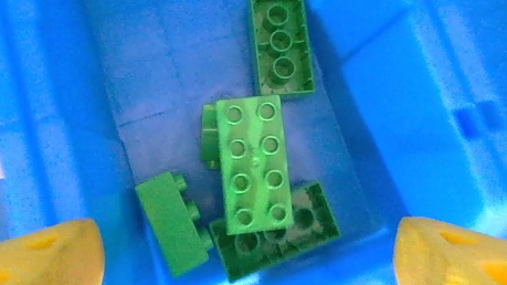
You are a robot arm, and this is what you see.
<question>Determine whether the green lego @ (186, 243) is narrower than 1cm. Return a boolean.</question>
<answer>False</answer>
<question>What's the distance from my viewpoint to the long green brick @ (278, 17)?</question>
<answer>Around 26.2cm</answer>
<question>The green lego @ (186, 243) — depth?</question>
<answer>Around 21.1cm</answer>
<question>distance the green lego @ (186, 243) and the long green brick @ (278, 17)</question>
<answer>Around 13.8cm</answer>
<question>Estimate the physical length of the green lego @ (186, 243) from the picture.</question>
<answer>Around 4.6cm</answer>
